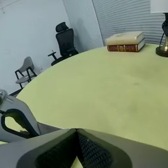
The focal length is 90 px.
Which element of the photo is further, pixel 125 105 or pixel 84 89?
pixel 84 89

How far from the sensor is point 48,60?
2294 millimetres

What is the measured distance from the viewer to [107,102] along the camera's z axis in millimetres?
270

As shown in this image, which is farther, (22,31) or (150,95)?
(22,31)

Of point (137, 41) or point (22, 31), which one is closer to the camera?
point (137, 41)

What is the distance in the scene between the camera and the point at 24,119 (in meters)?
0.173

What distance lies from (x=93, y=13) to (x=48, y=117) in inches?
54.81

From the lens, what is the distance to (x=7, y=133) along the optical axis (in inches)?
5.46

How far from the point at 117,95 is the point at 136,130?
0.121 meters

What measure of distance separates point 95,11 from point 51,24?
1340 mm

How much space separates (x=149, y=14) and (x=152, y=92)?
2.340ft

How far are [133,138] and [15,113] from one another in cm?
24.9

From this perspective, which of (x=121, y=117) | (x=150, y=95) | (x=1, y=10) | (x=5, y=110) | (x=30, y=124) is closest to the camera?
(x=5, y=110)

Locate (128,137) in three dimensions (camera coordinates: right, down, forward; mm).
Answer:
(93, 110, 173)

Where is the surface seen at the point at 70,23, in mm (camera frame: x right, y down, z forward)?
(-296, -1434, 1967)

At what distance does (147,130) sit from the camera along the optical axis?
0.172 m

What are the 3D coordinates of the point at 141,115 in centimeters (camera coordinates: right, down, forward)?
(13.7, 7.5, 20.4)

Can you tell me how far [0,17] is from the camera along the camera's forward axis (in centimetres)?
143.2

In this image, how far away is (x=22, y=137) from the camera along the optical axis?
154 millimetres

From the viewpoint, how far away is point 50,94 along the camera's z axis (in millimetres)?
397

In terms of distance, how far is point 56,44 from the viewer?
7.147 ft

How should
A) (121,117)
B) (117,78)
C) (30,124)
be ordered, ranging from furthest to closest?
(117,78)
(121,117)
(30,124)

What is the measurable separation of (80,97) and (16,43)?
95.74 inches
